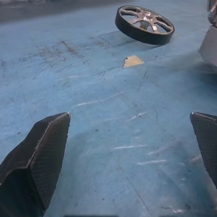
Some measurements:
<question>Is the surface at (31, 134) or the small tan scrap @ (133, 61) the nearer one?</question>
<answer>the surface at (31, 134)</answer>
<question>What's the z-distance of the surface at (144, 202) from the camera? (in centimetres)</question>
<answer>roughly 8.9 centimetres</answer>
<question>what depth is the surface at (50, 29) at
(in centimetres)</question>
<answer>roughly 32.6 centimetres</answer>
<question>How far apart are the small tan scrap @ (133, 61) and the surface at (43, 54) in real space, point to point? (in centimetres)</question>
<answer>roughly 12.3 centimetres</answer>
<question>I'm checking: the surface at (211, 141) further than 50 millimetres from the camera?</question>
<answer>yes</answer>
